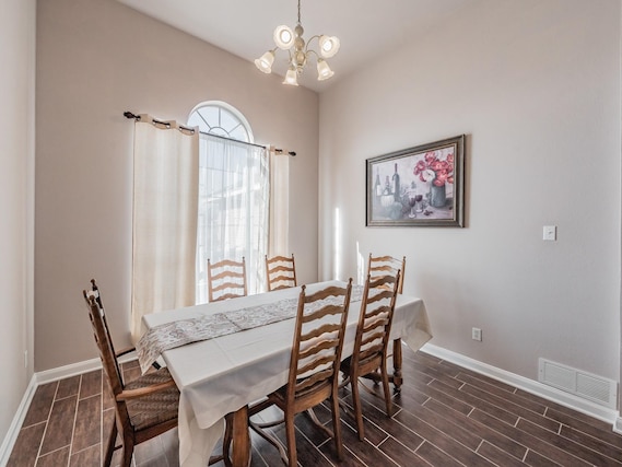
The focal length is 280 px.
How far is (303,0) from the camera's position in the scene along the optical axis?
2.48 meters

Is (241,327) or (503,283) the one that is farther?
(503,283)

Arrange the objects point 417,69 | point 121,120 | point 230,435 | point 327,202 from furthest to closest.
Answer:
1. point 327,202
2. point 417,69
3. point 121,120
4. point 230,435

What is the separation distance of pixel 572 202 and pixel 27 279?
4.13 metres

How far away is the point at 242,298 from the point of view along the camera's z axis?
88.6 inches

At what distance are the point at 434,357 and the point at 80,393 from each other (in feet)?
10.3

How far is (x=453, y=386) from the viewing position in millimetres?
2351

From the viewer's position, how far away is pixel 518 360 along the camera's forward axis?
2.40 m

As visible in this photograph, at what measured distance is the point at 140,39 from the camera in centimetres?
262

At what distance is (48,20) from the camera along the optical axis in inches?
84.5

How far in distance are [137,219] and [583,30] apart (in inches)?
152

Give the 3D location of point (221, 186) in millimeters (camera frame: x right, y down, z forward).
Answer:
(-1046, -542, 3148)

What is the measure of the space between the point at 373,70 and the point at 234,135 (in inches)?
73.9

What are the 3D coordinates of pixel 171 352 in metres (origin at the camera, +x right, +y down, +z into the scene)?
(-0.68, 0.57, 1.30)

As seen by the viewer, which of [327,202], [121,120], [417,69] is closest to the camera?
[121,120]

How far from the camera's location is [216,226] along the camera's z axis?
10.2ft

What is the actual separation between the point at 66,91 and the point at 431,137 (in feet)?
11.0

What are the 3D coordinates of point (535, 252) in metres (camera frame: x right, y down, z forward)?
(1.79, 0.15, 2.33)

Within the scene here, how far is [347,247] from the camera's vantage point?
12.6 ft

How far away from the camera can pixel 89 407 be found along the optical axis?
6.28 feet

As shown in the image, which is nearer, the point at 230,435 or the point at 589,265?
the point at 230,435

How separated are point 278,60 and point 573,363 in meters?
4.06

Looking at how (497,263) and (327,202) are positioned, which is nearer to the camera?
(497,263)
